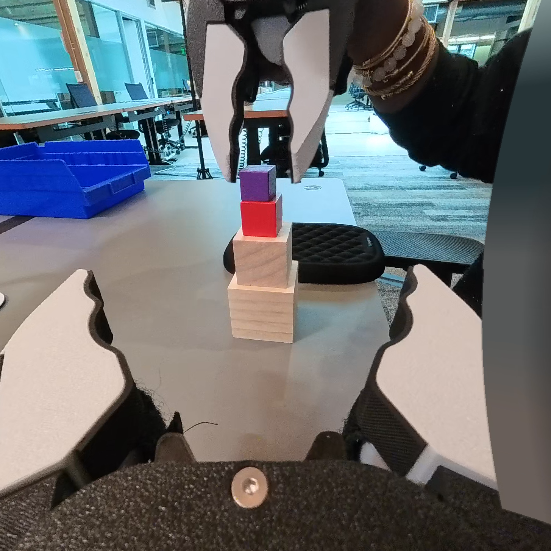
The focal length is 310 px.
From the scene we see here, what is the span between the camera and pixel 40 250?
408mm

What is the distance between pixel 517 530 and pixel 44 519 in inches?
2.98

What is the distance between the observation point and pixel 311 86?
181 millimetres

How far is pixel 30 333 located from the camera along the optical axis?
0.081m

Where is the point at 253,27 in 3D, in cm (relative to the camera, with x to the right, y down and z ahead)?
(-1.5, -15.6, 19.2)

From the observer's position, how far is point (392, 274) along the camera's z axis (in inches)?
65.30

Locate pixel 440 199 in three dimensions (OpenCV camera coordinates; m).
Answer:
(1.337, -0.625, 2.631)

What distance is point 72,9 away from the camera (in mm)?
3444

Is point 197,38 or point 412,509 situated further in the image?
point 197,38

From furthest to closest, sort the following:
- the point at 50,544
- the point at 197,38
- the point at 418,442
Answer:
the point at 197,38 > the point at 418,442 > the point at 50,544

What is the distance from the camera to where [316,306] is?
11.55 inches

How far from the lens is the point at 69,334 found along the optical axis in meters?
0.081

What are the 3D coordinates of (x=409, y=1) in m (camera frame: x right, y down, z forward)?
(0.102, -0.212, 0.246)

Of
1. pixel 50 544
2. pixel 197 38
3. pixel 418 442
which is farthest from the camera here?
pixel 197 38

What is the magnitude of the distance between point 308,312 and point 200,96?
7.60 inches

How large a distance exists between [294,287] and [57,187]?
1.562ft

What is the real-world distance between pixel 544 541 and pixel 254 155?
6.307 feet

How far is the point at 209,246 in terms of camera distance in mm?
411

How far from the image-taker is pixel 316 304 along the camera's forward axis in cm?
29.7

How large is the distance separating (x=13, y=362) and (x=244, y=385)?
0.161 metres

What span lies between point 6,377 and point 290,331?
193mm

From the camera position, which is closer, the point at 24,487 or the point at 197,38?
the point at 24,487
